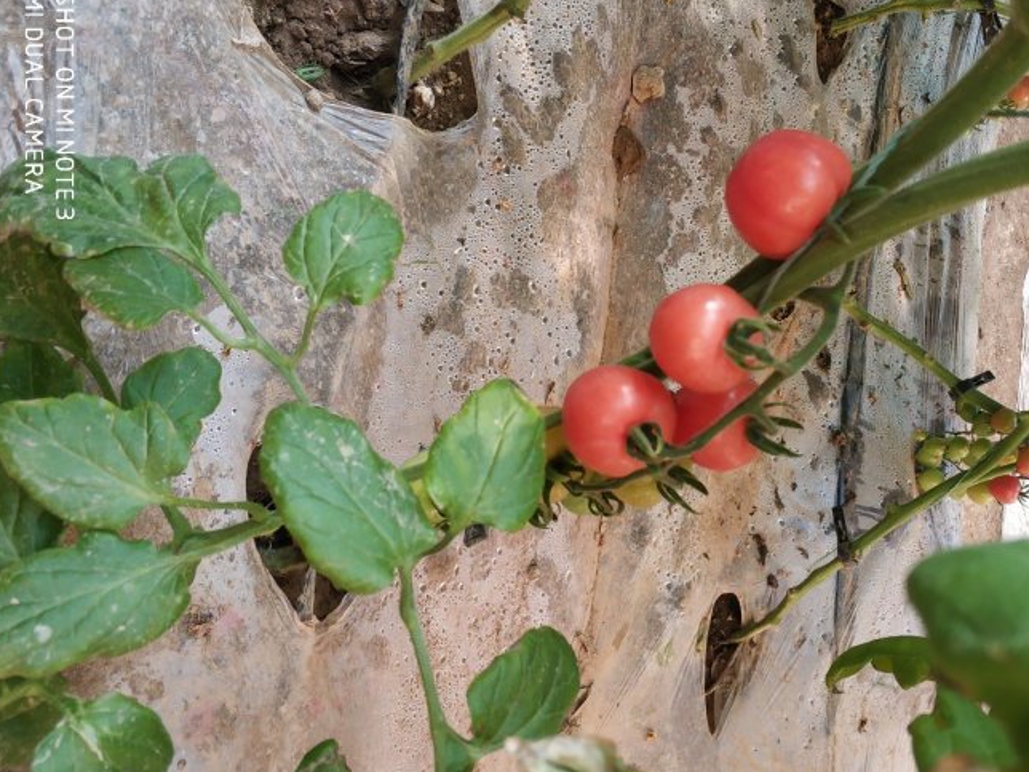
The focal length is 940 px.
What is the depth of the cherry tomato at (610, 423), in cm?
22.2
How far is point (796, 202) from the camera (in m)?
0.210
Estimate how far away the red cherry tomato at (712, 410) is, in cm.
23.0
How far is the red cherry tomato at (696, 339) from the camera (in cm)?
20.3
